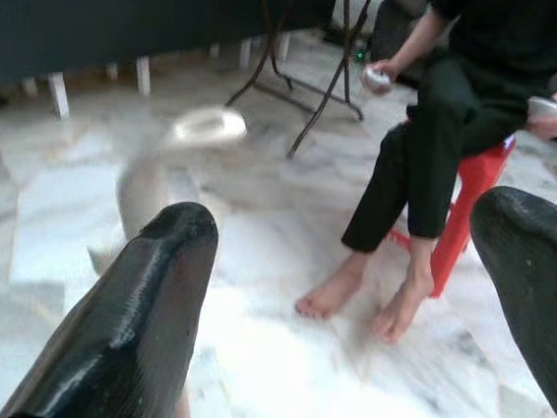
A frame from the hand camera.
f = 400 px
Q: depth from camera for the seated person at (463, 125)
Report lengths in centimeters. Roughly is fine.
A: 83 cm
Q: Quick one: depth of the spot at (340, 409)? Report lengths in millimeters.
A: 846 mm
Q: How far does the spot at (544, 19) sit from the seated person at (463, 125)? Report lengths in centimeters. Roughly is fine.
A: 32 cm
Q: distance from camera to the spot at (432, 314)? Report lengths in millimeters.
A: 1090 mm
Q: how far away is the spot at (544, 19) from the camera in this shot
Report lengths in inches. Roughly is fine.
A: 34 in
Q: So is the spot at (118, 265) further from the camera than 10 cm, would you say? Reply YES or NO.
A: NO
